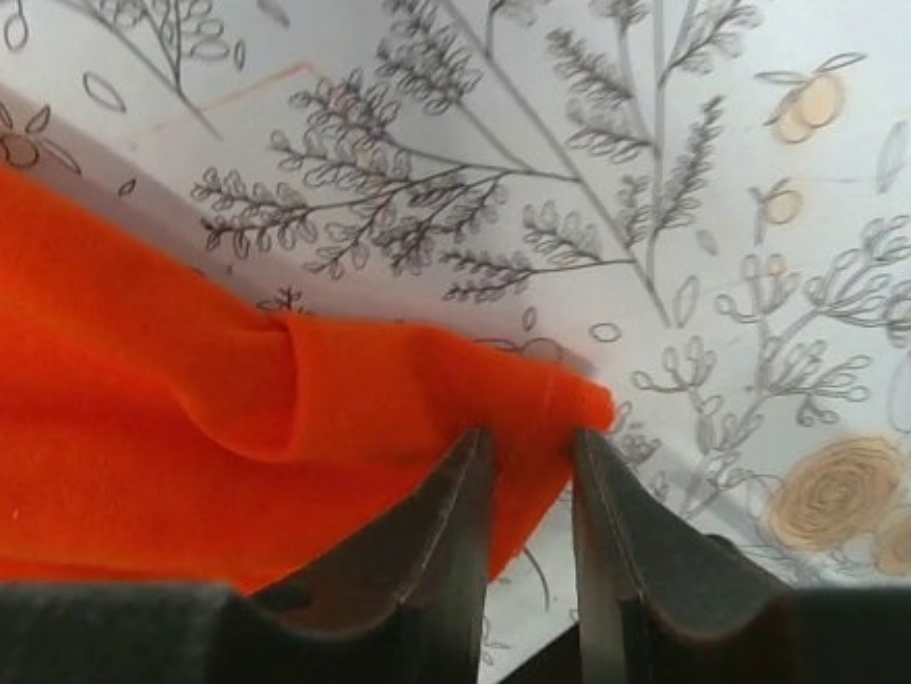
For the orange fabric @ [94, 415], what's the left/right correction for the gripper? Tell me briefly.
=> Something like 7 centimeters to the left.
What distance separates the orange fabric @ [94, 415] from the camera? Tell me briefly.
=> That's 13 centimeters.
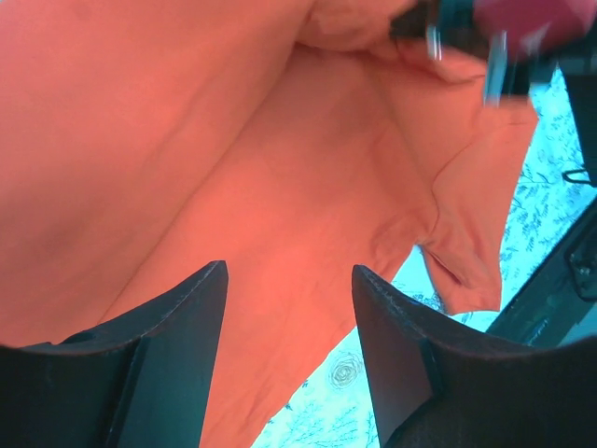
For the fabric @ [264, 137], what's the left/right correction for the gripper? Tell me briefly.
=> Something like 2 centimeters to the left.
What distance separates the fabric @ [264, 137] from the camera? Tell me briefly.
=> That's 25 centimeters.
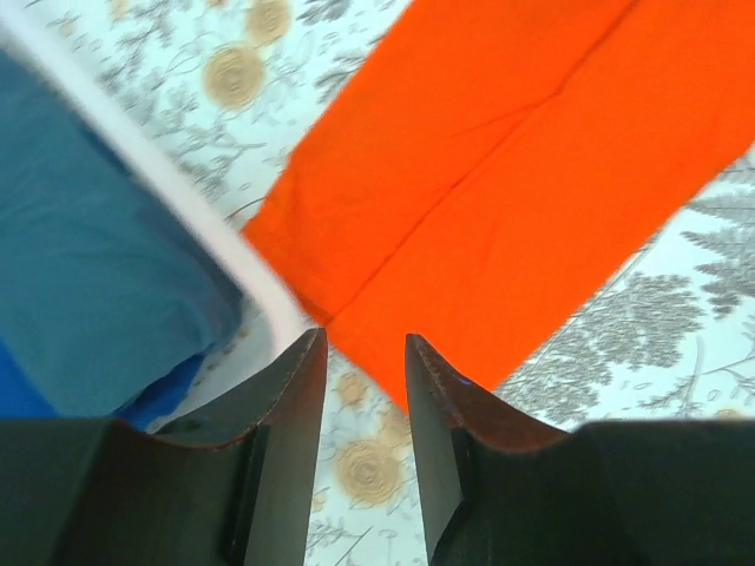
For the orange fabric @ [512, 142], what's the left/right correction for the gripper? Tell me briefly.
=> Something like 8 centimeters to the right.
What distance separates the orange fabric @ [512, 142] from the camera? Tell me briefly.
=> That's 26 centimeters.
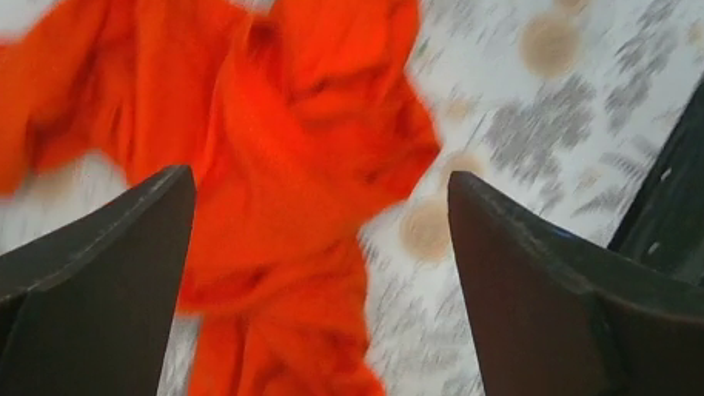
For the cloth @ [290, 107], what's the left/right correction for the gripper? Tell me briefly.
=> Something like 2 centimeters to the left.
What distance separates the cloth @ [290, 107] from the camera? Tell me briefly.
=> That's 33 centimeters.
